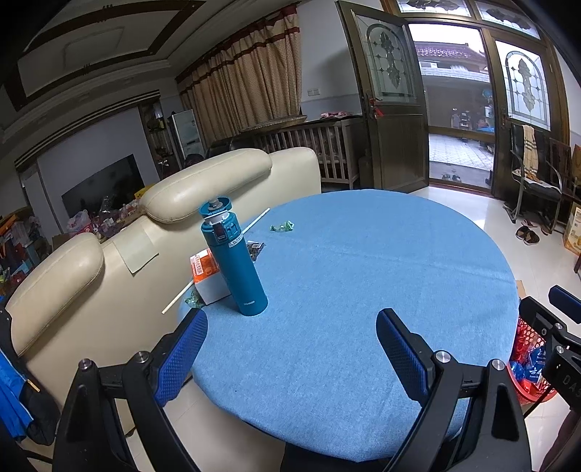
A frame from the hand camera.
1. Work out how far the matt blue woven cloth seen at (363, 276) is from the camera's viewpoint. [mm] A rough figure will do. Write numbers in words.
Four hundred seventy millimetres
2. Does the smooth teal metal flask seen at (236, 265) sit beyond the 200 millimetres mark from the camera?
Yes
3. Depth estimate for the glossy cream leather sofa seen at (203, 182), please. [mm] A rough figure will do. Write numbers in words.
Six hundred fifty-eight millimetres
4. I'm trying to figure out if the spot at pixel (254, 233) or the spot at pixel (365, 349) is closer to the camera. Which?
The spot at pixel (365, 349)
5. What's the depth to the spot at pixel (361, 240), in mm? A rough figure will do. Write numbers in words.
Five hundred eighty-three millimetres
